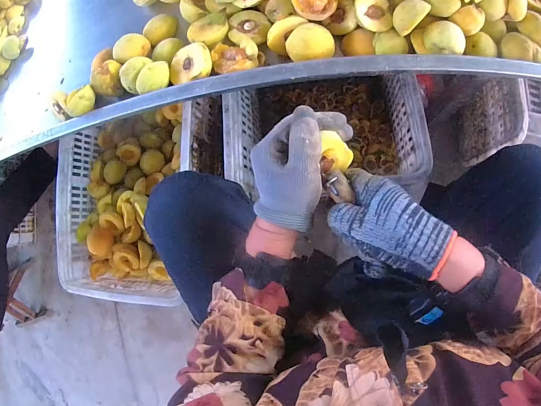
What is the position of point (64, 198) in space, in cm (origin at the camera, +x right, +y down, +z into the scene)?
(-48.7, -1.8, 64.9)

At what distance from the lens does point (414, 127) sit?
527 millimetres

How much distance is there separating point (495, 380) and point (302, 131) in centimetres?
26.4

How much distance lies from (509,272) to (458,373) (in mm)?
111

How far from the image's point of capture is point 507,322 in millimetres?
224

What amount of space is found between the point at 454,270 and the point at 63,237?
0.759 m

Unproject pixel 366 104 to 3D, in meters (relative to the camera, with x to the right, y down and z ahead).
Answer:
(0.239, -0.249, 0.754)

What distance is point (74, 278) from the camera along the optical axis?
65.2 cm

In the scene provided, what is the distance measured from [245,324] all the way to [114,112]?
34.5cm

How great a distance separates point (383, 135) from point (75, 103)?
64.2cm

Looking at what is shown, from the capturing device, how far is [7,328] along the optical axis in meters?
1.014

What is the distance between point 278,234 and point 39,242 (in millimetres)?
1097

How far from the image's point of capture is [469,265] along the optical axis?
0.762 feet

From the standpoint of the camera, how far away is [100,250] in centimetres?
63.3

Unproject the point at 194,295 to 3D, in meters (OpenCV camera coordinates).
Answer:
(-0.101, 0.121, 0.406)

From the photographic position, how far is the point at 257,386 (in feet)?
0.933

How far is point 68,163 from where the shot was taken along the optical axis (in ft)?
2.167

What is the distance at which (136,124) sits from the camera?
0.769m
